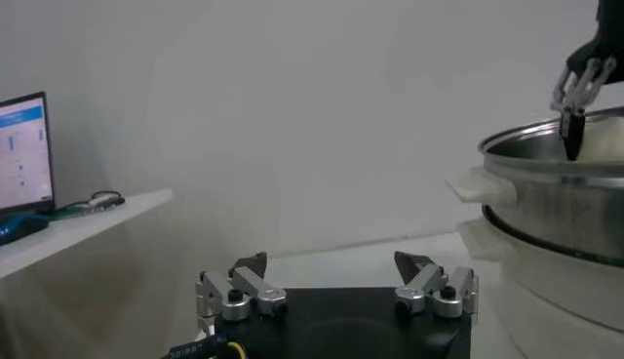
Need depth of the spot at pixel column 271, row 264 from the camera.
The depth is 68.9 cm.
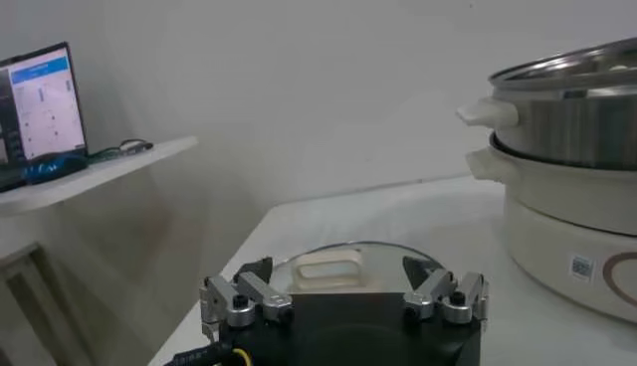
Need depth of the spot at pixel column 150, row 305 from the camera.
The depth is 97.8 cm.
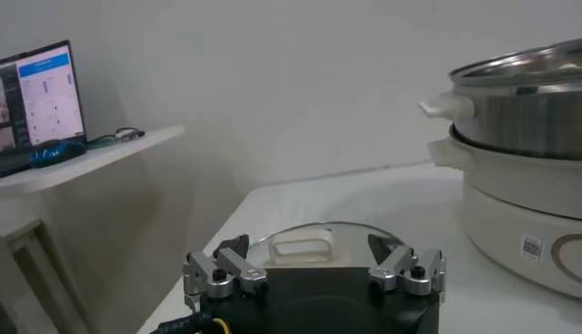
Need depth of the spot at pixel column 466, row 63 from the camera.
The depth is 62.0 cm.
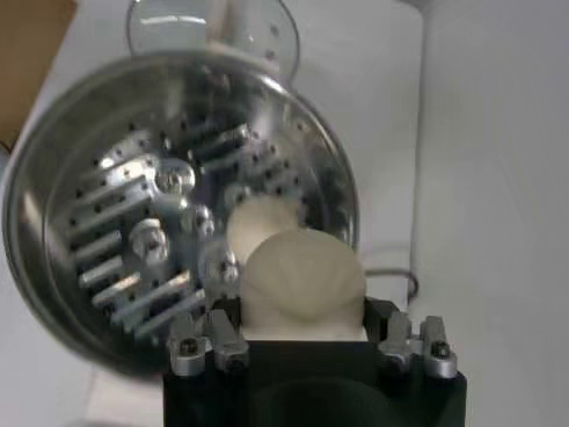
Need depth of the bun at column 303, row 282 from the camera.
The depth is 21.4 cm.
